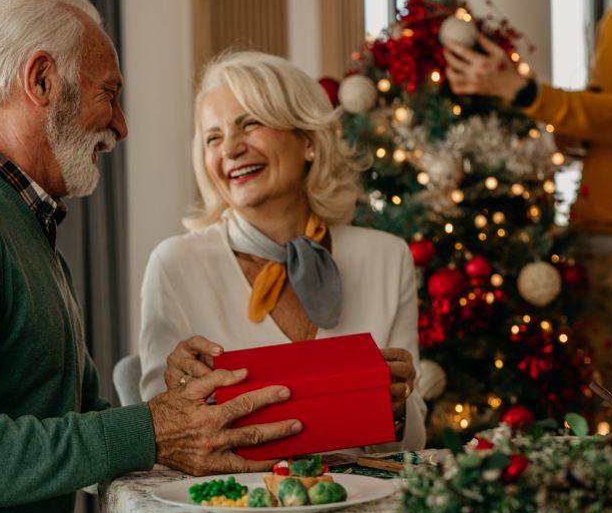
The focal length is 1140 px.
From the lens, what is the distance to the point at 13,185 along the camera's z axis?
5.65 ft

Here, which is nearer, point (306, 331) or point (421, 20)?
point (306, 331)

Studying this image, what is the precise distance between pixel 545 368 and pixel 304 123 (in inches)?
64.4

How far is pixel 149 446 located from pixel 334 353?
29 cm

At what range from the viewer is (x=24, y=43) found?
1.72 m

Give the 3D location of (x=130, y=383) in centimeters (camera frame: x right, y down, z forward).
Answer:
(-34, 25, 222)

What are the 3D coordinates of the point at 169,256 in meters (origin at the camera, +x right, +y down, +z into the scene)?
(-0.26, 0.00, 2.14)

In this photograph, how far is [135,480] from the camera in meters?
1.45

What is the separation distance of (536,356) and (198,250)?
1762 millimetres

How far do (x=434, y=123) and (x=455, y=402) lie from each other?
887 millimetres

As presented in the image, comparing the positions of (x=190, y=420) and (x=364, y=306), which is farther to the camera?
(x=364, y=306)

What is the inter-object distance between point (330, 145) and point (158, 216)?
2.10 metres

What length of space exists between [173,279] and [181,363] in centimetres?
47

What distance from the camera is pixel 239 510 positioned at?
118cm

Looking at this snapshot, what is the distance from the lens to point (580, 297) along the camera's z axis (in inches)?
145

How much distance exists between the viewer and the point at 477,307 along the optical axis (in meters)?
3.55

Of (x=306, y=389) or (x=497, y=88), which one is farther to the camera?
(x=497, y=88)

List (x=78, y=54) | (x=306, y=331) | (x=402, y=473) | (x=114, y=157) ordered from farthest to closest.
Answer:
(x=114, y=157)
(x=306, y=331)
(x=78, y=54)
(x=402, y=473)

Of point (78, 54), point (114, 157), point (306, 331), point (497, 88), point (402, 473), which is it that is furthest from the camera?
point (114, 157)

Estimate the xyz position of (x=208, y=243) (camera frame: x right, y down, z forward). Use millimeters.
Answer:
(-187, -26, 2192)

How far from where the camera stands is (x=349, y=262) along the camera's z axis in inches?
89.1

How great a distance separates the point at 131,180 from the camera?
428cm

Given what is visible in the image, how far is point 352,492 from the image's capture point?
1.28 m
